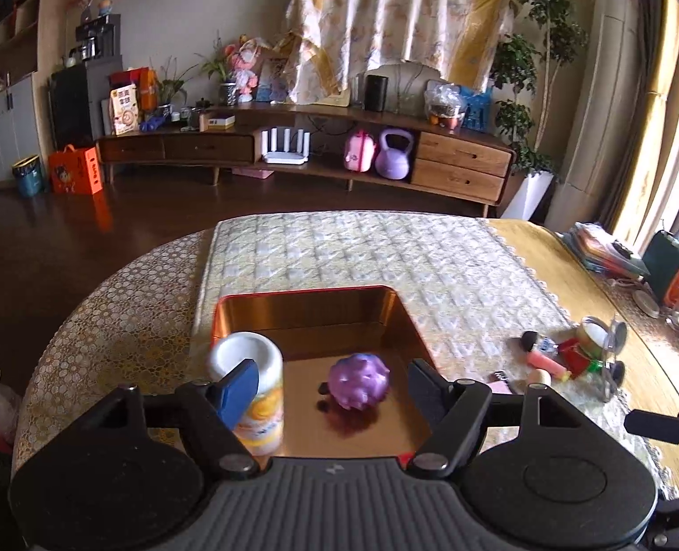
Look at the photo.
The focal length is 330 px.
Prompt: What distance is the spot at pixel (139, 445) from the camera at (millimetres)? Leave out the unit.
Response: 56

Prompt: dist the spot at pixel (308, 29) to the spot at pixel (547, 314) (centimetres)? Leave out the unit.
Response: 166.0

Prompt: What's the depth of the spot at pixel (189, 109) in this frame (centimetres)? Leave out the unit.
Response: 166.9

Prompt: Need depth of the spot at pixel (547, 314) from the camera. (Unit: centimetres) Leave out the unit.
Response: 42.7

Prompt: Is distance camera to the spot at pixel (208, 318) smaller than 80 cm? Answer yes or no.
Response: yes

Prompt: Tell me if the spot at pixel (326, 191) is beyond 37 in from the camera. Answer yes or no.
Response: yes

